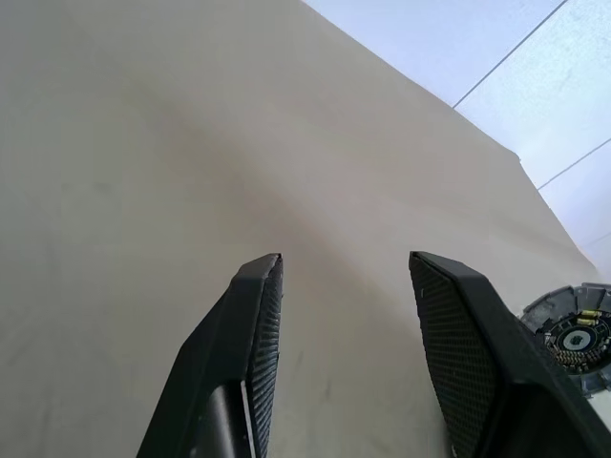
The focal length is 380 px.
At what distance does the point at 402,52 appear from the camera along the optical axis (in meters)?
0.63

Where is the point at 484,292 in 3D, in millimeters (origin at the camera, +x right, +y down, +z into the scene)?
(35, 12, 74)

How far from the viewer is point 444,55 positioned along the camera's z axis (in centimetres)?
64.1

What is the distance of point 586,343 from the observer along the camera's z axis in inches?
7.31

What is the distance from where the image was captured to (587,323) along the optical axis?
18.4 cm

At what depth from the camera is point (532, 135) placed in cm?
78.1

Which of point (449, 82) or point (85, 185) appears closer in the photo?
point (85, 185)

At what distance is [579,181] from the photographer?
2.877ft

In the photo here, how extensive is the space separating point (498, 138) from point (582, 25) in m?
0.23

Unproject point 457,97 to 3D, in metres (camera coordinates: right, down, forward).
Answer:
(0.283, -0.254, 0.704)

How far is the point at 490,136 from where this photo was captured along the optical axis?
2.575 ft

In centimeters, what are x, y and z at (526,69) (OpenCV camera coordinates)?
(39.6, -29.7, 67.3)

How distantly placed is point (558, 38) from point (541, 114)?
0.15m

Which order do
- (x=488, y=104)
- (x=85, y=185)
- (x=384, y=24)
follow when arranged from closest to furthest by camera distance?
(x=85, y=185), (x=384, y=24), (x=488, y=104)

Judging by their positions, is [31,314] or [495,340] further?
[31,314]

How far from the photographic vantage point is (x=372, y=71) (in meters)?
0.58

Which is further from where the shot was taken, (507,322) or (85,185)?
(85,185)

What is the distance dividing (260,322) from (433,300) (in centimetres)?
4.2

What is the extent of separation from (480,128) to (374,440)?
0.73m

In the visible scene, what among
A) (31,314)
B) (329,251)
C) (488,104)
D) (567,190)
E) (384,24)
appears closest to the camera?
(31,314)

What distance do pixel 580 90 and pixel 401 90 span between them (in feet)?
1.26

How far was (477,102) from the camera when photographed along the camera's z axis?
0.72 meters
